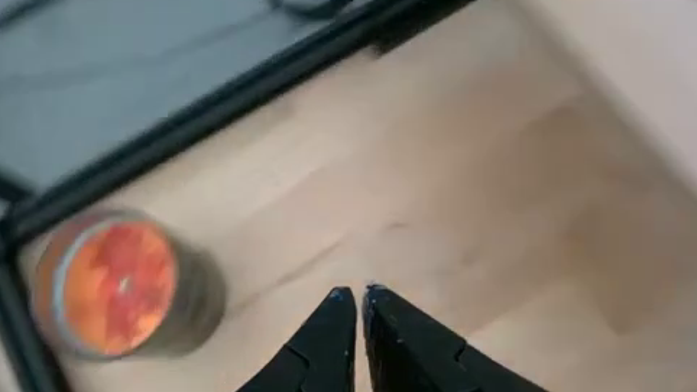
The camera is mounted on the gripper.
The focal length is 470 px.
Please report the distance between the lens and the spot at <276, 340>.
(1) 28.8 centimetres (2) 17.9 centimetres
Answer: 1
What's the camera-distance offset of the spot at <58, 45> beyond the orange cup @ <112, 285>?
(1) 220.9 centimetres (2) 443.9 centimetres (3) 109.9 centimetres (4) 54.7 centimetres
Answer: 3
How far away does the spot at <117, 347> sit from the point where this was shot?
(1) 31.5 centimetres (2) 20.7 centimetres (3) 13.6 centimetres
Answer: 2
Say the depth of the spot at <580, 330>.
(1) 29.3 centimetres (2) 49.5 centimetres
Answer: 1
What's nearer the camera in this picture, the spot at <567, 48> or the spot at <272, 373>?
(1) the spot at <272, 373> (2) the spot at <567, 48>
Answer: 1
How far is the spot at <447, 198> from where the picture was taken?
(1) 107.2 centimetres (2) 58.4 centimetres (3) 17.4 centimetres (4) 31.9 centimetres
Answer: 4
